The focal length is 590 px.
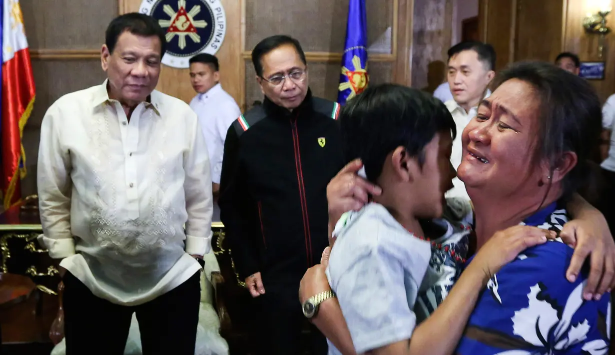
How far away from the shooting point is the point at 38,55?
471 cm

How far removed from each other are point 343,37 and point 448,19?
174cm

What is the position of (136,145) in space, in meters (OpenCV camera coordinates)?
(-0.55, -0.10, 1.89)

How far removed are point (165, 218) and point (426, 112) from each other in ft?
3.71

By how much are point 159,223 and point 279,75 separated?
0.74 meters

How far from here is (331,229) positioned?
4.09ft

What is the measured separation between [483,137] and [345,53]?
12.7ft

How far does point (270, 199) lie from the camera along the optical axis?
2.16 meters

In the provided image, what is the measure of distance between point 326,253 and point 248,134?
106 cm

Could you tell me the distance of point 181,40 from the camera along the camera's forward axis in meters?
4.80

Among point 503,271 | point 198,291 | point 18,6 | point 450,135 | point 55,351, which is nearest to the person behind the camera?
point 503,271

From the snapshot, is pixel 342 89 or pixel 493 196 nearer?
pixel 493 196

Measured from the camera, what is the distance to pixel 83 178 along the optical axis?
1.86 metres

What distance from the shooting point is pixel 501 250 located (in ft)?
2.85

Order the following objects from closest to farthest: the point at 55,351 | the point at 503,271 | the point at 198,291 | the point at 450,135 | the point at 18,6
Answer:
the point at 503,271
the point at 450,135
the point at 198,291
the point at 55,351
the point at 18,6

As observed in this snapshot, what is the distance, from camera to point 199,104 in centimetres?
446

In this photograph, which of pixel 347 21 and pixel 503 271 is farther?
pixel 347 21

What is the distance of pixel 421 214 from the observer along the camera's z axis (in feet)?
3.38

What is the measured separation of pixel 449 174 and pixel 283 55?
4.42ft

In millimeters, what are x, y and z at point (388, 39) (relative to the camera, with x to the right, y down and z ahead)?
(695, -1175, 5016)

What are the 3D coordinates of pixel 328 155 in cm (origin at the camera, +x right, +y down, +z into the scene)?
(8, -8, 219)

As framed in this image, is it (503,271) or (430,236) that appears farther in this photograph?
(430,236)

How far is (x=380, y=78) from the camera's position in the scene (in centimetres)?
507
